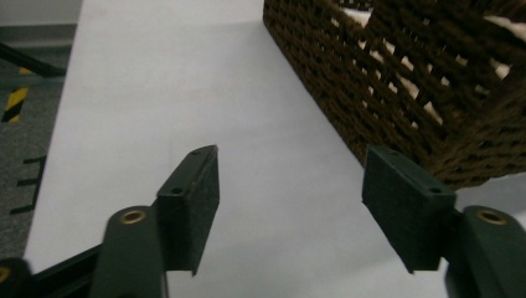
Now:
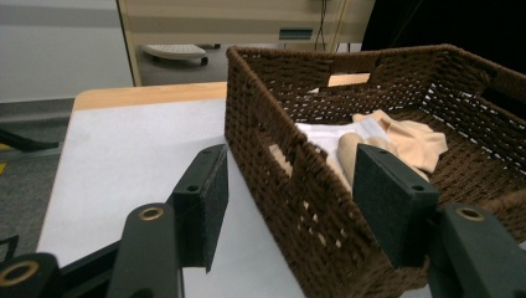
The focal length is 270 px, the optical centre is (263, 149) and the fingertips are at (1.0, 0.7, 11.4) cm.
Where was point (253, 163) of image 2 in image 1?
[306, 30]
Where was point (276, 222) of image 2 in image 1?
[334, 96]
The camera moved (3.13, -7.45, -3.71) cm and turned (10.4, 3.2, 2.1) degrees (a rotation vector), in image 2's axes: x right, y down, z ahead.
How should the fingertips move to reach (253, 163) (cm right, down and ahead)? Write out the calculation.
Same point in image 1: (306, 30)
Lens distortion: small
With the camera's turn undone = (306, 30) rotated by (-10.4, -3.2, -2.1) degrees = (285, 84)
Disparity in y = 84 - 163 = -79 px
Pixels from centre = 84 - 149 = -65 px
Depth = (focal length * move down - pixels from centre * move ahead) / disparity = (270 * (-7.45) - (-65) * (-3.71)) / (-79) = (-2011.5 - 241.15) / (-79) = -2252.65 / (-79) = 28.5 cm
Right of the camera = (x - centre x) * depth / focal length = (253 - 263) * 28.5 / 270 = -1.1 cm
Down from the camera = (y - centre y) * depth / focal length = (163 - 149) * 28.5 / 270 = 1.5 cm
Offset = (right, down, depth) - fingertips = (-1.1, 1.5, 28.5) - (1.0, 0.7, 11.4) = (-2.1, 0.8, 17.1) cm
Between the fingers? no
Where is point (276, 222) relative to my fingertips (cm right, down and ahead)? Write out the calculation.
Same point in image 1: (334, 96)
Lens distortion: small
With the camera's turn undone = (334, 96) rotated by (-10.4, -3.2, -2.1) degrees = (316, 144)
Disparity in y = 144 - 222 = -78 px
Pixels from centre = 144 - 149 = -5 px
Depth = (focal length * move down - pixels from centre * move ahead) / disparity = (270 * (-7.45) - (-5) * (-3.71)) / (-78) = (-2011.5 - 18.55) / (-78) = -2030.05 / (-78) = 26.0 cm
Right of the camera = (x - centre x) * depth / focal length = (276 - 263) * 26.0 / 270 = 1.3 cm
Down from the camera = (y - centre y) * depth / focal length = (222 - 149) * 26.0 / 270 = 7.0 cm
Offset = (right, down, depth) - fingertips = (1.3, 7.0, 26.0) - (1.0, 0.7, 11.4) = (0.3, 6.3, 14.6) cm
Between the fingers? no
